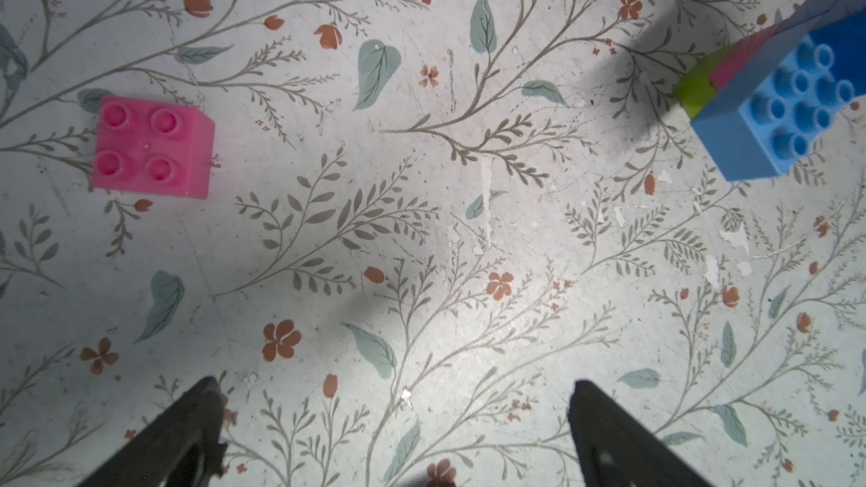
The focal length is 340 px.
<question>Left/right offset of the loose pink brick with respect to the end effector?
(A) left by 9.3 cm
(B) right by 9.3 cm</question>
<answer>(A) left by 9.3 cm</answer>
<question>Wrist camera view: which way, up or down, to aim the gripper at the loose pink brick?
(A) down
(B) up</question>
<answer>(B) up</answer>
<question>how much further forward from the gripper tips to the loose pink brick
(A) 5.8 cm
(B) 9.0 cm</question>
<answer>(A) 5.8 cm</answer>
